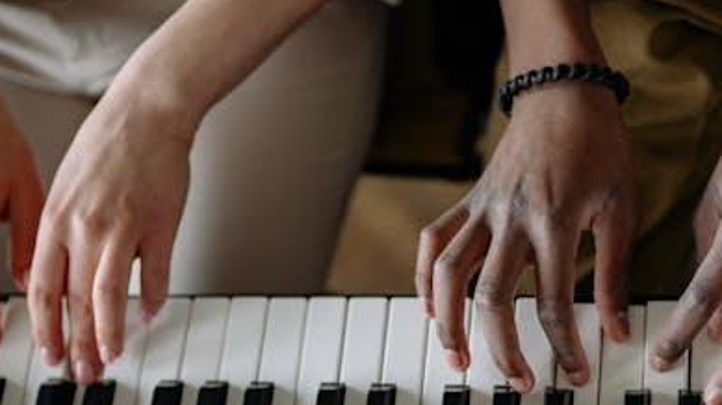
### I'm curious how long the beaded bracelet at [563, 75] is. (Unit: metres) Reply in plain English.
End to end, the beaded bracelet at [563, 75] spans about 0.070 m.

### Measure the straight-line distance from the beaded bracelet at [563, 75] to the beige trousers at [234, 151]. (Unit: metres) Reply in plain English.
The actual distance between the beaded bracelet at [563, 75] and the beige trousers at [234, 151] is close to 0.229 m.

